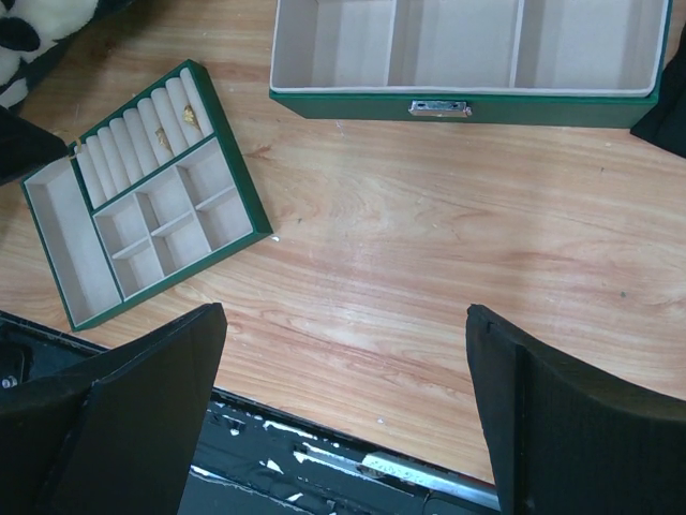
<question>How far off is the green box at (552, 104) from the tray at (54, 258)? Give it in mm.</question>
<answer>438</answer>
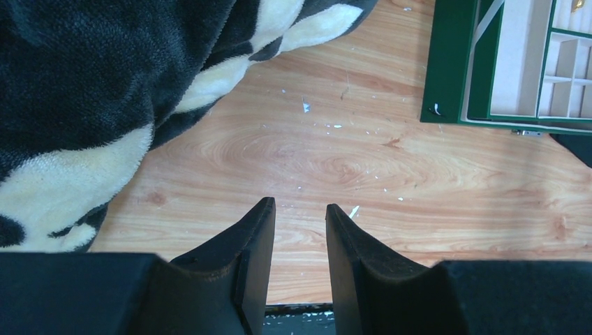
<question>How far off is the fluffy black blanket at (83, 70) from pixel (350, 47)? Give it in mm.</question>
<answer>267</answer>
